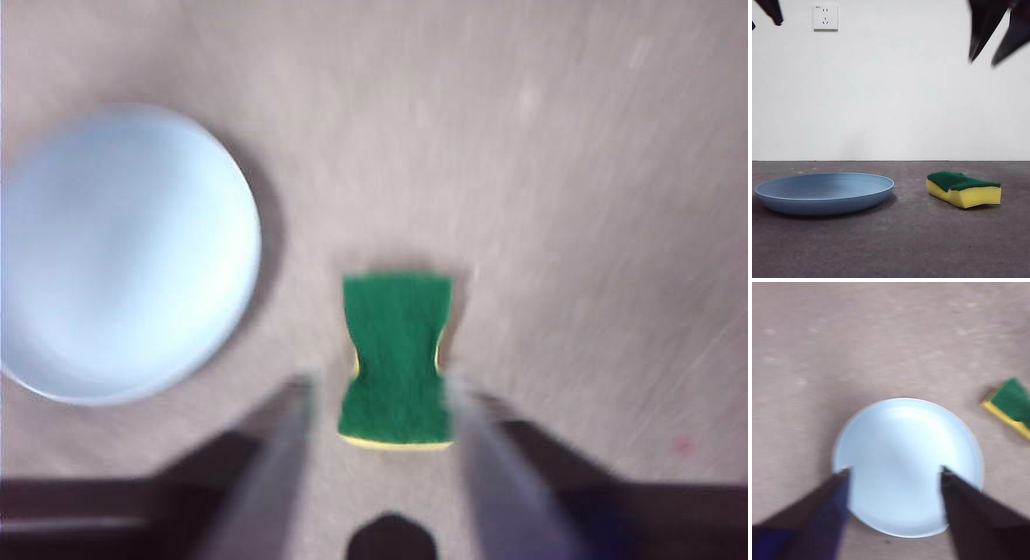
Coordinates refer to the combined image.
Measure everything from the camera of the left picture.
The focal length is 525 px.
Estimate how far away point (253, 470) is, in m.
0.084
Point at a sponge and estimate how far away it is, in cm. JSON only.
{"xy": [395, 356], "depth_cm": 30.9}
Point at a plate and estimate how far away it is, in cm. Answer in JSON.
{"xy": [118, 251], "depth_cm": 37.7}
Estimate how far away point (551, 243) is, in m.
0.354
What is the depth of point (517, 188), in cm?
36.7
